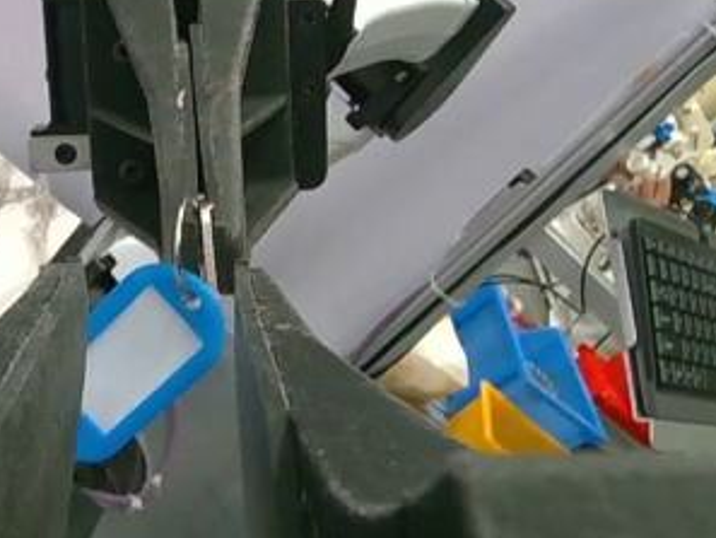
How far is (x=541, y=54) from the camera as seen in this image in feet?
2.851

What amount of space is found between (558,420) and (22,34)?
0.757 m

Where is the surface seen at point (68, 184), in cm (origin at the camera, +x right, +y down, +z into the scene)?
(-30.1, -8.7, 95.0)

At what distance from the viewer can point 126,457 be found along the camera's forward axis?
752 millimetres

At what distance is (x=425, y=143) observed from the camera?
35.86 inches

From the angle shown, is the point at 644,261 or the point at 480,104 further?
the point at 480,104

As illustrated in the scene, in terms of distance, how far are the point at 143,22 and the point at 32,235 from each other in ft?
2.331

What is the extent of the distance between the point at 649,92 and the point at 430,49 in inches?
13.90

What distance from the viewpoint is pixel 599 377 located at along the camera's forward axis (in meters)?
1.587

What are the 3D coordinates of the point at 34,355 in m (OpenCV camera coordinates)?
(-0.036, 0.010, 0.103)

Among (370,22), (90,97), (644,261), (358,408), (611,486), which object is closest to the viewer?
(611,486)

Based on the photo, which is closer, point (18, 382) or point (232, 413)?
point (18, 382)

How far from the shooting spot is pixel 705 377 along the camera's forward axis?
2.598 feet

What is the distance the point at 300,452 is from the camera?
0.266 feet

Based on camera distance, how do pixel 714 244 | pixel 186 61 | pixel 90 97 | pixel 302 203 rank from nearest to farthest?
pixel 186 61
pixel 90 97
pixel 714 244
pixel 302 203

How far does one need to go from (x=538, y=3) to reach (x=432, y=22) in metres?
0.343

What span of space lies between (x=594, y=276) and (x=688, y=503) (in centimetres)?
91.6

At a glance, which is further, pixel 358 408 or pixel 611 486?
pixel 358 408

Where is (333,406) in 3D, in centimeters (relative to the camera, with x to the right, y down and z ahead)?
(-0.3, 1.3, 9.4)

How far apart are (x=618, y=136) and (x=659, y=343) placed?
0.218m

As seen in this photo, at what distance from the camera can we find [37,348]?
0.105 metres

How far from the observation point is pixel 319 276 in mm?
980

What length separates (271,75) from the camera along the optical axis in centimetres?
23.3
